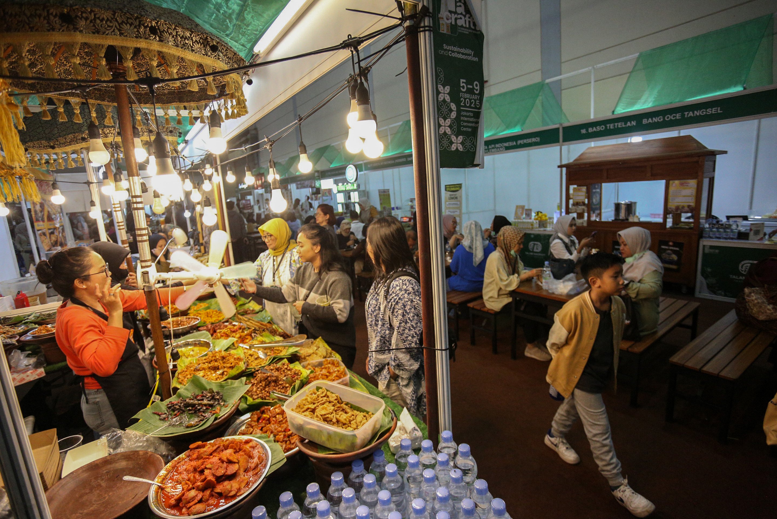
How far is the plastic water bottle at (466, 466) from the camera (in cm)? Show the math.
Edges: (458, 445), (473, 483)
Actual size ≈ 16.6 cm
Apparent size = √((473 - 458)² + (483 - 445)²) = 41 px
Focal length ≈ 360 px
Depth = focal length · actual size / apparent size = 360 · 16.6 / 41 = 145.8 cm
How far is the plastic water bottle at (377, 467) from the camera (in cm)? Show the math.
Edges: (383, 451), (376, 480)
Actual size ≈ 12.7 cm
Apparent size = √((383 - 376)² + (480 - 451)²) = 30 px
Depth = focal length · actual size / apparent size = 360 · 12.7 / 30 = 152.4 cm
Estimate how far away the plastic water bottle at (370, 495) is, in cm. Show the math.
Edges: (368, 473), (371, 516)
Actual size ≈ 15.9 cm
Apparent size = √((371 - 368)² + (516 - 473)²) = 43 px
Depth = focal length · actual size / apparent size = 360 · 15.9 / 43 = 133.1 cm
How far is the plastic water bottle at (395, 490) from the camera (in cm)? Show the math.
Edges: (385, 470), (407, 515)
Actual size ≈ 19.1 cm
Apparent size = √((407 - 385)² + (515 - 470)²) = 50 px
Depth = focal length · actual size / apparent size = 360 · 19.1 / 50 = 137.5 cm
